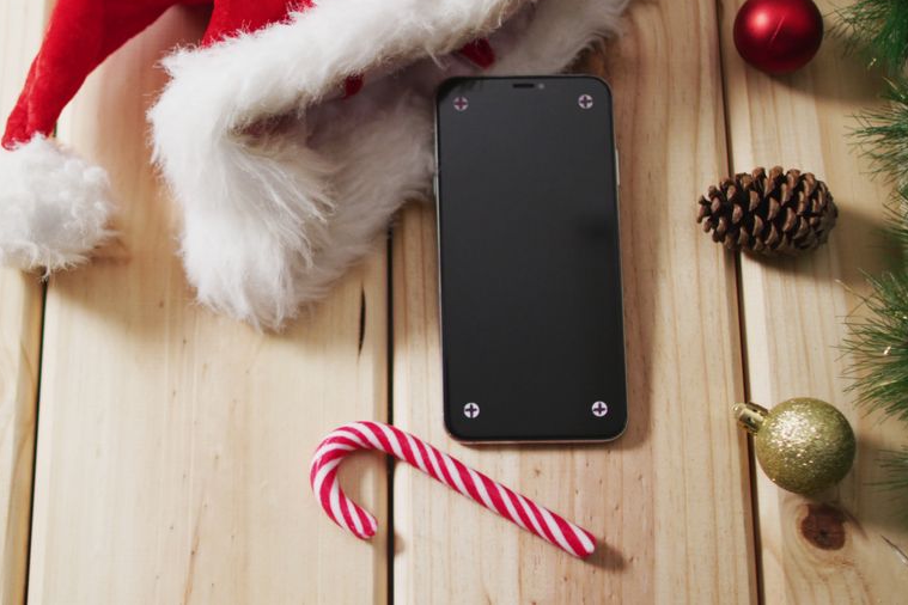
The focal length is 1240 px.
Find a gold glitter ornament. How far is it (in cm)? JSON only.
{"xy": [799, 442], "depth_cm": 47.5}
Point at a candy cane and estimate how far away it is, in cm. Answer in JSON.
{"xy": [438, 472], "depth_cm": 50.7}
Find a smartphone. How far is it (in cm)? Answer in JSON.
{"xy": [530, 260], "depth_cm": 52.0}
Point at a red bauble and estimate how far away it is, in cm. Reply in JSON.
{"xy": [778, 30], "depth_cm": 51.6}
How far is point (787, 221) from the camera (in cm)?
50.0
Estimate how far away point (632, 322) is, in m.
0.521
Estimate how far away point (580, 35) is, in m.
0.533
